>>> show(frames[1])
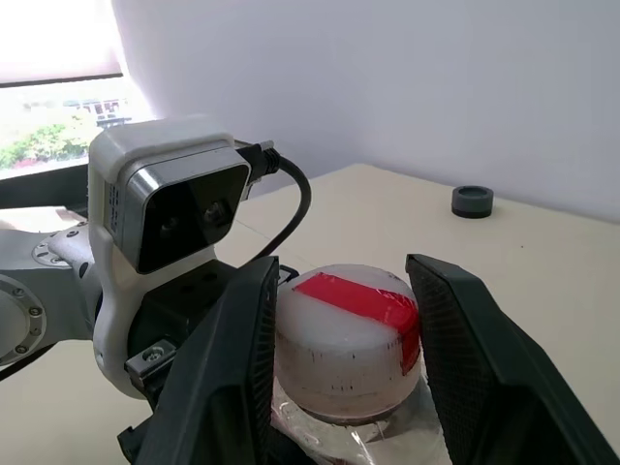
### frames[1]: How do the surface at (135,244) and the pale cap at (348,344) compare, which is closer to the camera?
The pale cap at (348,344).

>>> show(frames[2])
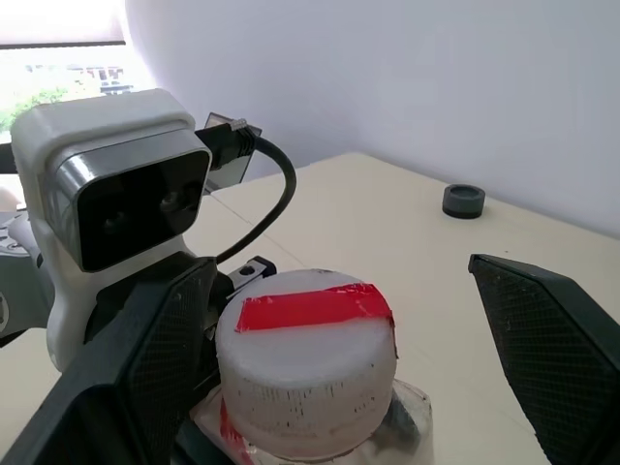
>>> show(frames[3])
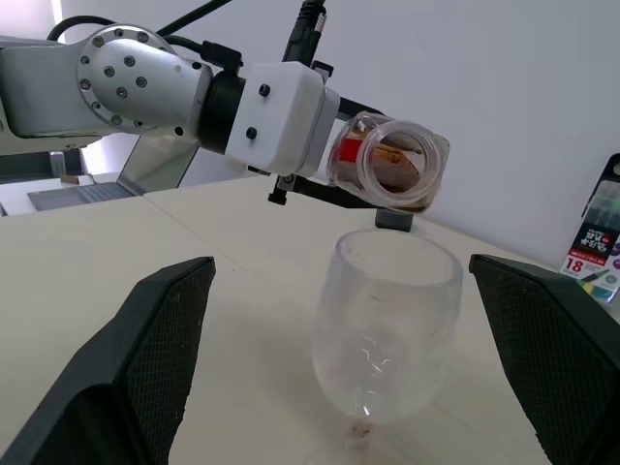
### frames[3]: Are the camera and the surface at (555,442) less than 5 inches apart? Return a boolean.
True

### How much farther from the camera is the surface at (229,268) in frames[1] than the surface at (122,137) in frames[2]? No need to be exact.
3 inches.

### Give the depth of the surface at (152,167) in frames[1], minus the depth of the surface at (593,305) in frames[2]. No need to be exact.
2 inches.

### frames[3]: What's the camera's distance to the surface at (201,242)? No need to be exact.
21 inches.

